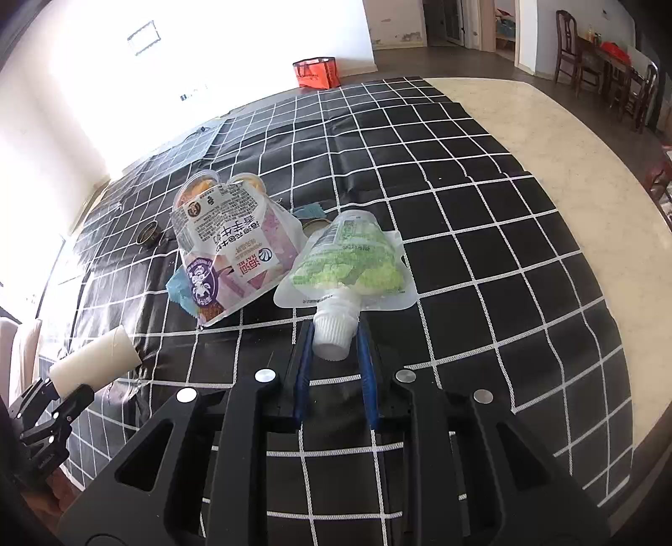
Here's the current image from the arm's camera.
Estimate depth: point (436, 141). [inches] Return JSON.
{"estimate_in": 11.1}
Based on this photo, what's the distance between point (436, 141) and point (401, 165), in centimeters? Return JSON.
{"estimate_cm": 7.5}
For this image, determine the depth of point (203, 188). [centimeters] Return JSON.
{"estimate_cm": 24.5}
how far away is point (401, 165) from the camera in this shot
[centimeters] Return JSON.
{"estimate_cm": 26.5}
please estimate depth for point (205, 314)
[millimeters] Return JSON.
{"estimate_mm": 186}
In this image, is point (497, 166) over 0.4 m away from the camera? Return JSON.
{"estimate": false}
